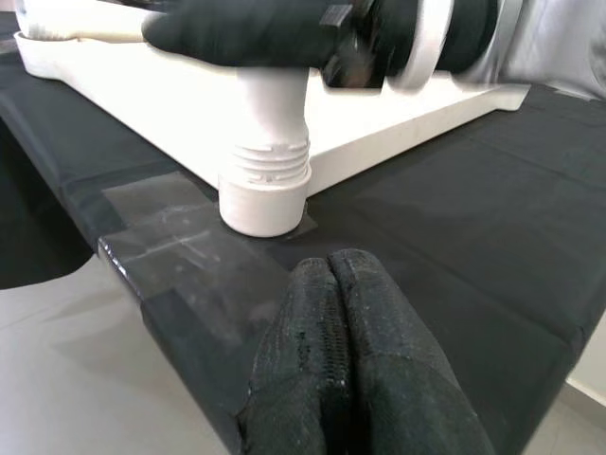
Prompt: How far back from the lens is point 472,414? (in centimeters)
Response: 5.6 centimeters

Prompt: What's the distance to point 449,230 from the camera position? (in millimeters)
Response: 245 millimeters

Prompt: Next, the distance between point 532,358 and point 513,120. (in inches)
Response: 14.6 inches

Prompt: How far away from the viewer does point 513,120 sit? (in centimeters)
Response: 45.4 centimeters

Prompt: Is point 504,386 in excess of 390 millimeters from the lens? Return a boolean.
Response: False

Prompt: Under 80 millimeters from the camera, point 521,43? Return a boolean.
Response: False

